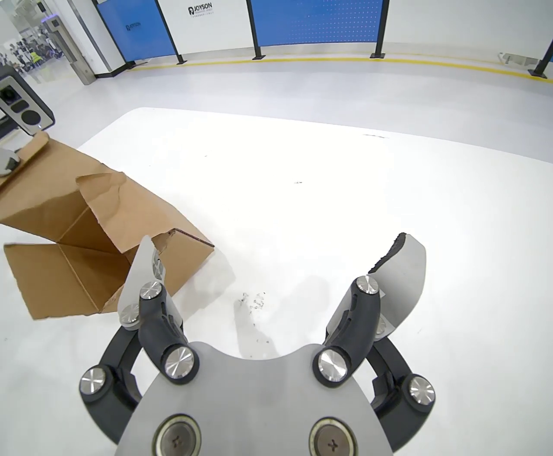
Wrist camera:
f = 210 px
Estimate how far from the lens point <214, 48> is.
Options: 5.73 meters | 2.73 meters | 25.31 meters | 12.04 meters

2.73 meters

What's the depth to point <432, 49>?
Options: 0.96 meters | 2.81 meters | 1.64 meters | 0.56 meters

1.64 meters

If I'm looking through this camera, how far away is point <33, 146>?
Options: 0.24 meters | 0.07 meters | 0.10 meters | 0.16 meters

0.16 meters

Estimate the distance between the camera and point <316, 266>.
Options: 0.82 meters | 0.42 meters | 1.62 meters | 0.21 meters

0.21 meters

How far away does point <228, 40> sit from the point where this was shot?
Options: 2.55 meters | 5.39 meters

2.55 meters

Between point <357, 33> and point <370, 281>, what's closest to the camera?
Options: point <370, 281> | point <357, 33>

point <370, 281>

Report the point-to-point distance between point <214, 48> and point <432, 49>.
Options: 2.57 meters | 7.60 meters | 4.42 meters

2.57 meters

